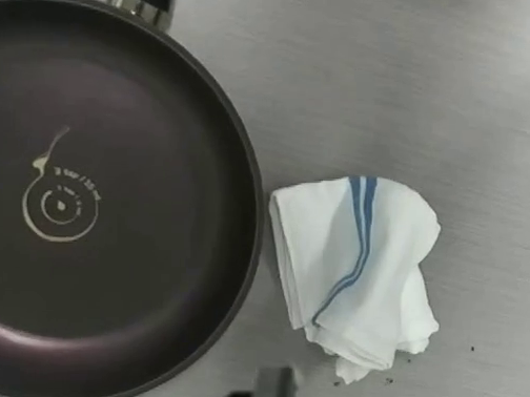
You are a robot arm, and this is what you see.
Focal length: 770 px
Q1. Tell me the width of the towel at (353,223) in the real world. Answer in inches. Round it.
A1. Approximately 5 in.

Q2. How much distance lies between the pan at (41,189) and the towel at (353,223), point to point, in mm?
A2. They're about 249 mm apart.

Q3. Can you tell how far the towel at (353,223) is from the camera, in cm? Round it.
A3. Close to 64 cm.

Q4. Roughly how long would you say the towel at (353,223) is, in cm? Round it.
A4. close to 16 cm

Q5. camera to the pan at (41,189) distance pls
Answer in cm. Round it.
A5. It's 61 cm away.

